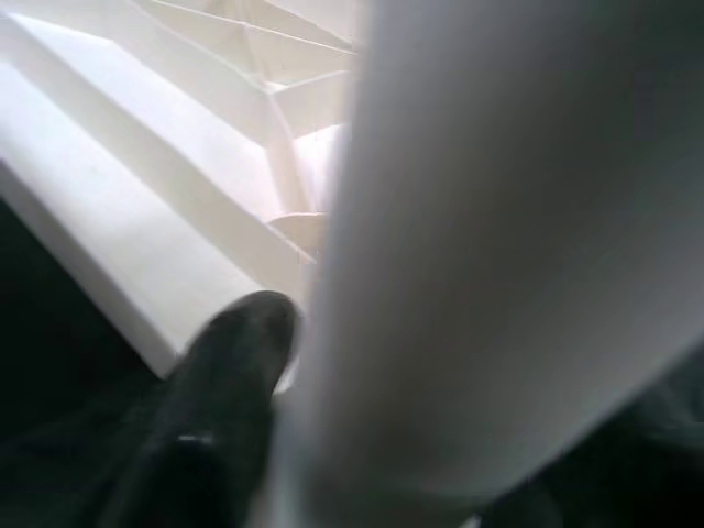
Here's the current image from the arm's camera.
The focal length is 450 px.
What depth would a depth sensor at the camera report for the spot at (644, 254)? A rough figure will do.
Looking through the camera, the spot at (644, 254) is about 8 centimeters away.
How far is the spot at (477, 145) from me, looking through this camera? A rough figure will do.
The range from the camera to the spot at (477, 145) is 8 centimeters.
Say the depth of the spot at (681, 229). A rough figure will do.
Judging by eye, the spot at (681, 229) is 7 centimeters from the camera.
Need depth of the spot at (490, 140) from the camera. A rough figure will do.
The image puts the spot at (490, 140) at a depth of 8 centimeters.
What's the length of the vector from the spot at (689, 299) to the spot at (633, 323)? A rough figure will do.
The Euclidean distance from the spot at (689, 299) to the spot at (633, 323) measures 1 centimeter.
how far is it the spot at (477, 145) to the spot at (644, 254)
A rough figure will do.
Straight-line distance, the spot at (477, 145) to the spot at (644, 254): 3 centimeters.
Say the depth of the spot at (690, 109). A rough figure will do.
Looking through the camera, the spot at (690, 109) is about 7 centimeters away.
